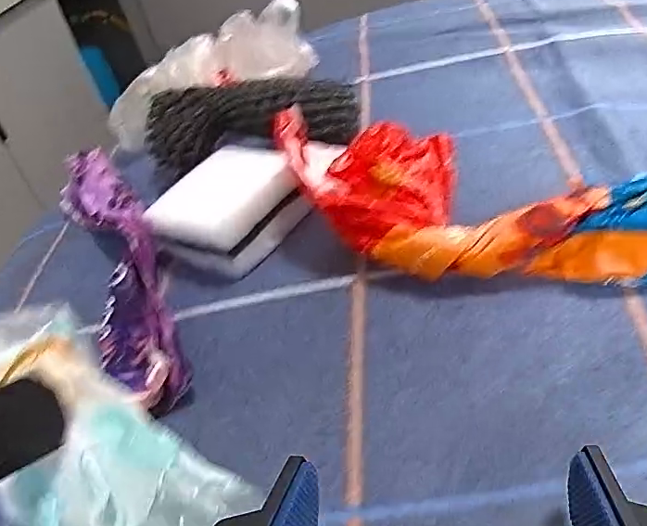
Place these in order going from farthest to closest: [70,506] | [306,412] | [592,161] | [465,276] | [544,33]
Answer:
[544,33] > [592,161] > [465,276] > [306,412] > [70,506]

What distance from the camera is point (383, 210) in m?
0.198

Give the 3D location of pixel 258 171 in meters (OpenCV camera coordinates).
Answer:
(-0.028, -0.039, 0.241)

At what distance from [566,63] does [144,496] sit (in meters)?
0.295

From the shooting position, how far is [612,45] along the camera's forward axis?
0.958 ft

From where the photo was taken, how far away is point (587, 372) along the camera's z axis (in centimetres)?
14.5

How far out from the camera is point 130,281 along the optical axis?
0.245 m

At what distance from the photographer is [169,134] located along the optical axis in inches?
11.26

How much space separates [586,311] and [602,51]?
0.674 ft

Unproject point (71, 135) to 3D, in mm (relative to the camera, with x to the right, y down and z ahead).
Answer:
(-603, -305, 1244)

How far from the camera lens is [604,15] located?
32.6 centimetres

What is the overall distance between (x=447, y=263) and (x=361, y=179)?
0.160ft

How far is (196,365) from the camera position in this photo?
0.202 metres

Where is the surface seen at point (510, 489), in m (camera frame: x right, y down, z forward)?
(0.045, 0.056, 0.128)

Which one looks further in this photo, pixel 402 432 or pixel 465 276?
pixel 465 276

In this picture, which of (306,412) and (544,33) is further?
(544,33)

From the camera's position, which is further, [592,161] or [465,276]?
[592,161]

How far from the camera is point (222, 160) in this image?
0.261 m

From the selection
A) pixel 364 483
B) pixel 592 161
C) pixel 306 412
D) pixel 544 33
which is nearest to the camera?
pixel 364 483

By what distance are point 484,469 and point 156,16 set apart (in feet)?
5.957

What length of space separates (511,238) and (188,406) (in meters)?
0.120

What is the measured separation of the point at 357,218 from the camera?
0.200m
